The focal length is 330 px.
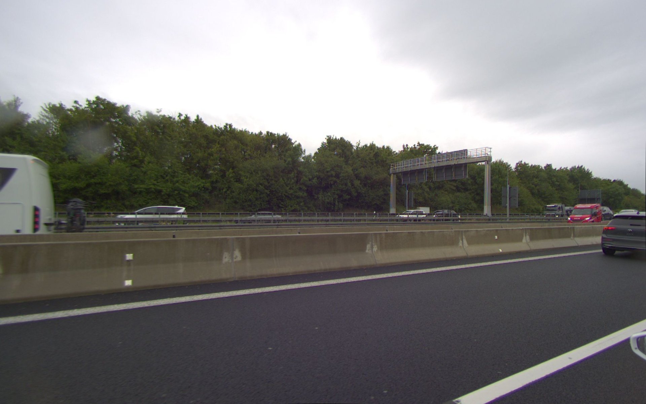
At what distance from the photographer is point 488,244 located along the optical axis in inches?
423

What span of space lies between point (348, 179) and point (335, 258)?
4444cm

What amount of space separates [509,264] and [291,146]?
42.1 m

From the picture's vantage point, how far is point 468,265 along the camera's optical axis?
8159mm

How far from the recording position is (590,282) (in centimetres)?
664

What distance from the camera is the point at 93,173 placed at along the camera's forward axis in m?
9.27

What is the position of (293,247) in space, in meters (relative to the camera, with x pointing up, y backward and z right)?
(-0.91, -7.24, -0.70)

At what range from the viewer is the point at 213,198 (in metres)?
43.2

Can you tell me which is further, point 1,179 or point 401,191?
point 401,191

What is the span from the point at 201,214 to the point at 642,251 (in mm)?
24581

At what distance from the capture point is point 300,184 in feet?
155

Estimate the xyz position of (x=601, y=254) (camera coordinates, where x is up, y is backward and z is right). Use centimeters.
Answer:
(-152, -1043, 868)

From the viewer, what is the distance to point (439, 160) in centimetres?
4411

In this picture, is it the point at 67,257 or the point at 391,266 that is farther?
the point at 391,266

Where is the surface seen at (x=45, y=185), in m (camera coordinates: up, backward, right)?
(0.48, -8.70, -7.34)

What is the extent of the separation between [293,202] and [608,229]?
128 feet

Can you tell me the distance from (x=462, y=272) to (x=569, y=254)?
19.5 feet

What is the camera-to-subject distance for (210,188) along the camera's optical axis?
144ft

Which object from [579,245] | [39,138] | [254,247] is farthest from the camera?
[39,138]

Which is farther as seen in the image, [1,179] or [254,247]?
[1,179]

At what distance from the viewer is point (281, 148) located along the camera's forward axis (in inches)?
2044

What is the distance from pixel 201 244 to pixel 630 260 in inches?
458

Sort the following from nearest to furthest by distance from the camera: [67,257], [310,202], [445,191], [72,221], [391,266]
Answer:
[67,257] → [391,266] → [72,221] → [310,202] → [445,191]
